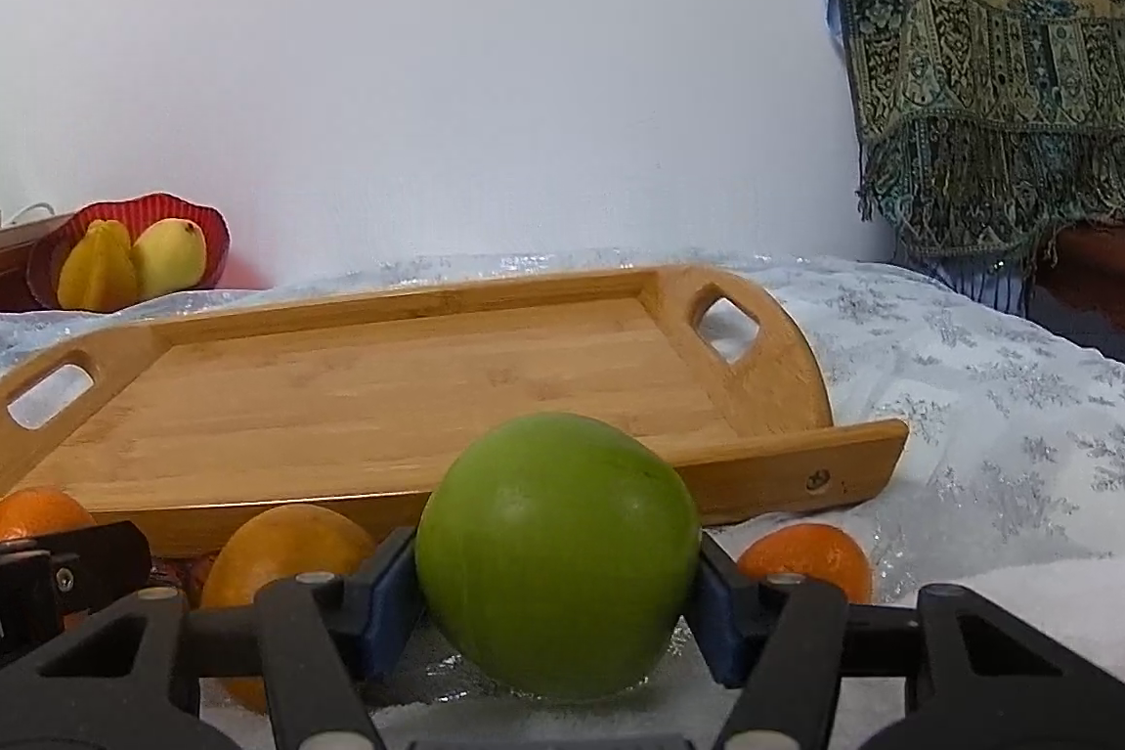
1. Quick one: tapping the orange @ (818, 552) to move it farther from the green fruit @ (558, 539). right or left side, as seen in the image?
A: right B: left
B
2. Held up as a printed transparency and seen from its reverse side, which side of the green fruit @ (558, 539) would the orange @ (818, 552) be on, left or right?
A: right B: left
B
